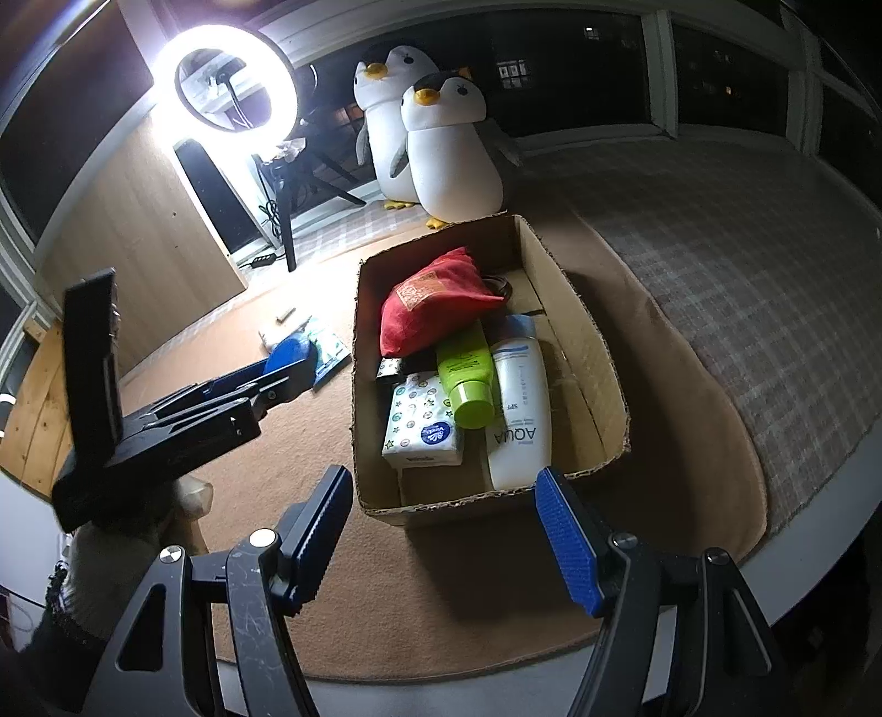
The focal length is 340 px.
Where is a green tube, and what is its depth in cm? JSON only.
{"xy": [463, 354], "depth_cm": 26.5}
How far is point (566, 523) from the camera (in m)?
0.085
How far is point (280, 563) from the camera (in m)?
0.069
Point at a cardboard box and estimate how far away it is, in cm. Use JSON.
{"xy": [589, 414], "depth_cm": 24.1}
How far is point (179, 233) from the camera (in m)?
0.436
